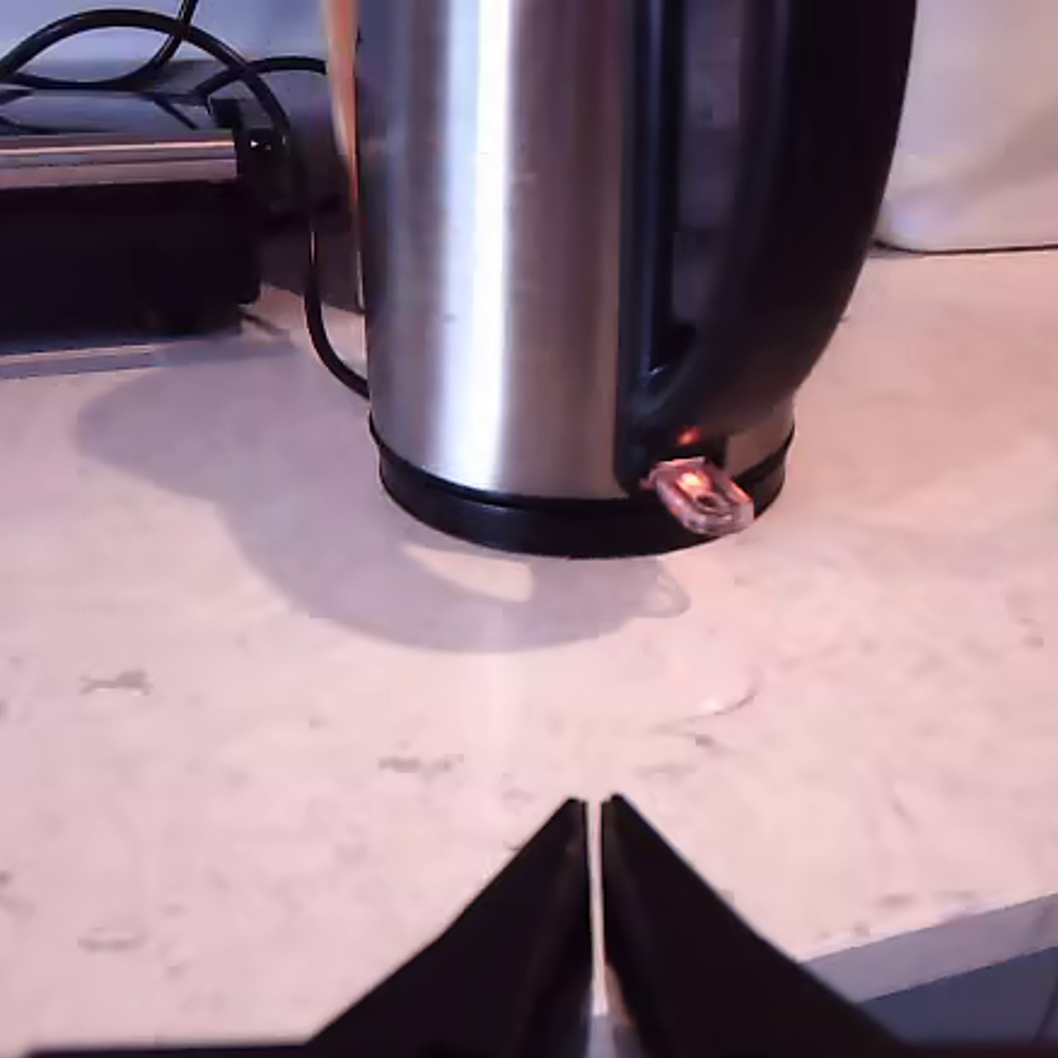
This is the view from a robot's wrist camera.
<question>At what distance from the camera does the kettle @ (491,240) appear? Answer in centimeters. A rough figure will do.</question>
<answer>29 centimeters</answer>
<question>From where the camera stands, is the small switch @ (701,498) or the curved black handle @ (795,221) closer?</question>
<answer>the curved black handle</answer>
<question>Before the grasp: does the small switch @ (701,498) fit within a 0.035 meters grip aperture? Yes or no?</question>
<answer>yes</answer>
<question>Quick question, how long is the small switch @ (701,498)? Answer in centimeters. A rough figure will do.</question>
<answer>3 centimeters</answer>
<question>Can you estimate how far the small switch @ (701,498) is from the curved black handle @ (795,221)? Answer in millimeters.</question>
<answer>103 millimeters</answer>
